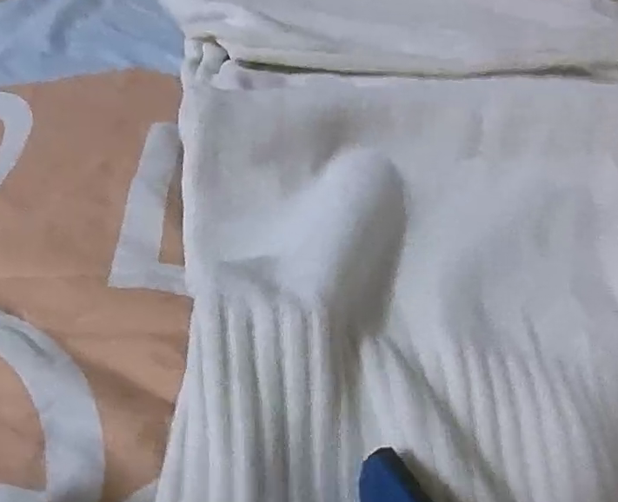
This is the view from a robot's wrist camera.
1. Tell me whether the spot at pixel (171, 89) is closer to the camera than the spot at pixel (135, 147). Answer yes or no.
No.
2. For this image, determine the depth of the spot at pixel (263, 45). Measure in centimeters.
27.7
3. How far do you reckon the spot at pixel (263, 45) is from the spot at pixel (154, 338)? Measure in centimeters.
18.7
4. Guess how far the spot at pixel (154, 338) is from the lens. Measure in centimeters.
15.3
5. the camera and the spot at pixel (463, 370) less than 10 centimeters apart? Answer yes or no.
No.
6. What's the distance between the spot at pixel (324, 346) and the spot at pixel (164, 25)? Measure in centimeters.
30.1
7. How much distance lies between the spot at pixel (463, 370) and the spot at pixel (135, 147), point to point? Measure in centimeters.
16.8
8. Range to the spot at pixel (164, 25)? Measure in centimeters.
35.0
